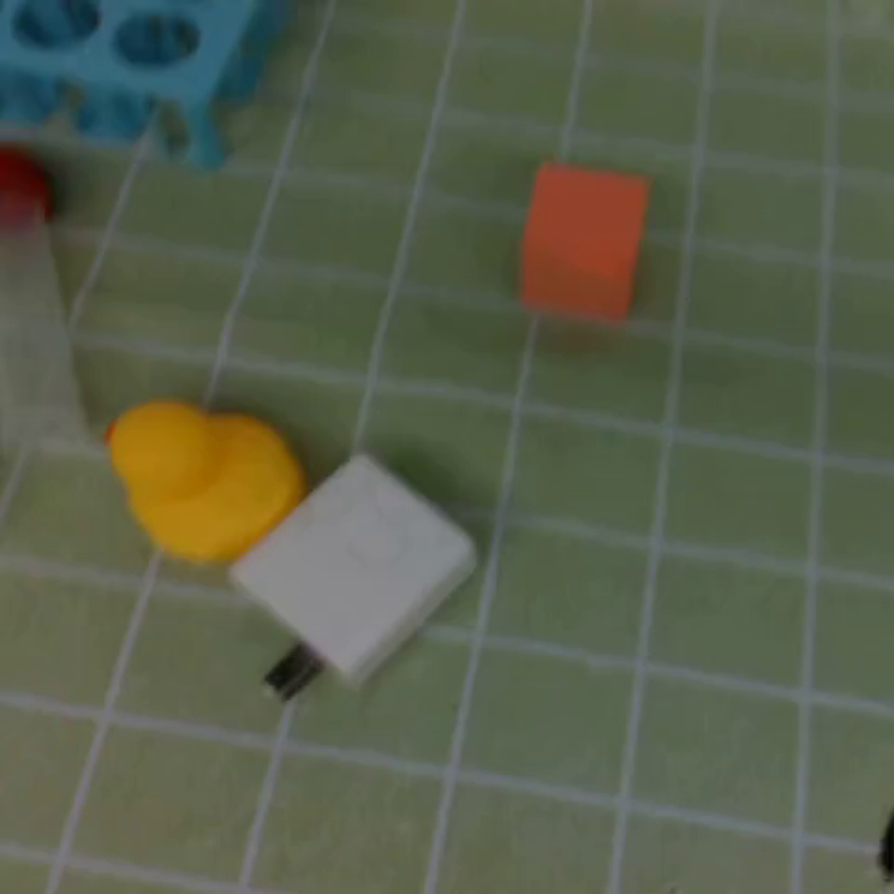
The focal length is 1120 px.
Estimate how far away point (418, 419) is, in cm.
37.7
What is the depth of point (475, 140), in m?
0.438
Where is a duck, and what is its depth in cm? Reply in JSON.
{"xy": [213, 479], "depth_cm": 33.2}
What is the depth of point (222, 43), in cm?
38.6
